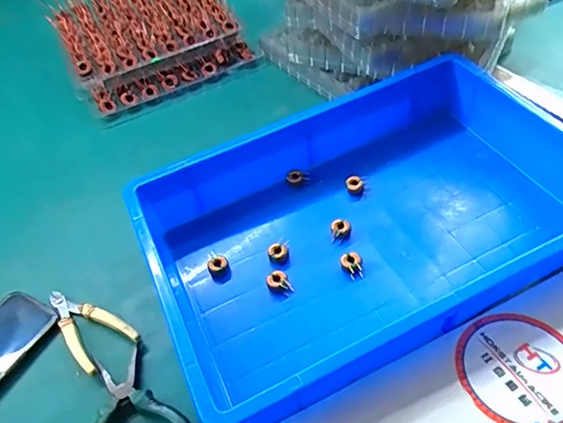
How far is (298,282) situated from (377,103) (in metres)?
0.247

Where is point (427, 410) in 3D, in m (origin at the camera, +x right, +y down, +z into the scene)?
(0.113, 0.154, 0.375)

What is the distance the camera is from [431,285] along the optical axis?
1.607ft

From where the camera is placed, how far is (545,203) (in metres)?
0.528

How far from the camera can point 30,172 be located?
823 millimetres

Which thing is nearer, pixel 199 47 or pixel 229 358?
pixel 229 358

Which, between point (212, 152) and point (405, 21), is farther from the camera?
point (405, 21)

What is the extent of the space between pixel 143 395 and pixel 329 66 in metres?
0.513

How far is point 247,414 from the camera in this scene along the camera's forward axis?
1.159 ft

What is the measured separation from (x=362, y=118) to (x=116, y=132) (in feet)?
1.284

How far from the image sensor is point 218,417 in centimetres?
35.2

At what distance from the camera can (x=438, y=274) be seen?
49.8cm

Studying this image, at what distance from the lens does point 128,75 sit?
749mm

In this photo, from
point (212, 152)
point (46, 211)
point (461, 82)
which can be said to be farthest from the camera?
point (46, 211)

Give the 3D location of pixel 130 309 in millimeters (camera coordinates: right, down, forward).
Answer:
(-158, 103, 508)

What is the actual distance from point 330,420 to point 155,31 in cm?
65.3

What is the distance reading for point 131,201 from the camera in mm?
526

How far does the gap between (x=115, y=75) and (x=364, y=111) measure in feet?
1.292

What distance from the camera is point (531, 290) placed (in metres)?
0.437

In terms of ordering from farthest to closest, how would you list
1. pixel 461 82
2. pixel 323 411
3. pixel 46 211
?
pixel 46 211
pixel 461 82
pixel 323 411

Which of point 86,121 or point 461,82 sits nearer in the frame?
point 461,82

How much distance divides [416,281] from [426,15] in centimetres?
34.1

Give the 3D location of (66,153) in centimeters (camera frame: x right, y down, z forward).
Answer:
(-34.9, -9.5, 79.0)
